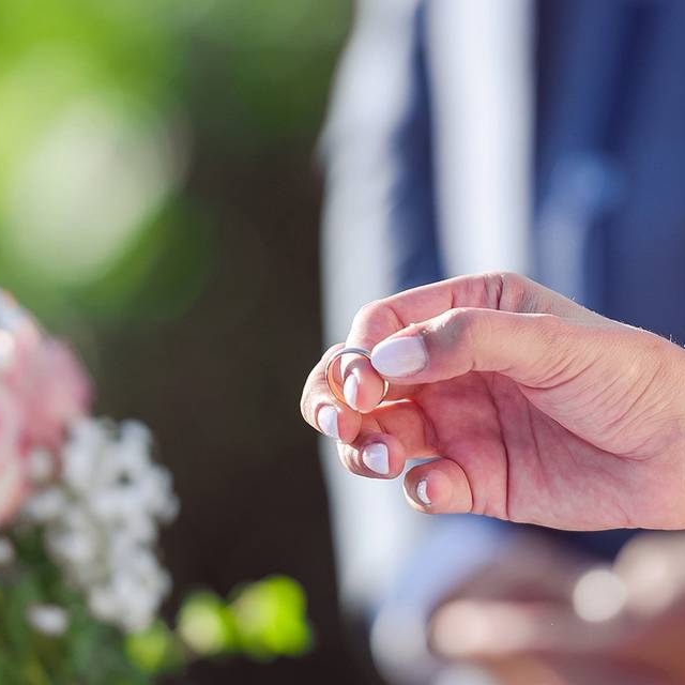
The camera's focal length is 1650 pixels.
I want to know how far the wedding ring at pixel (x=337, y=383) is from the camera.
0.497 metres, roughly.
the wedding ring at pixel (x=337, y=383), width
My estimate is 0.020 metres.
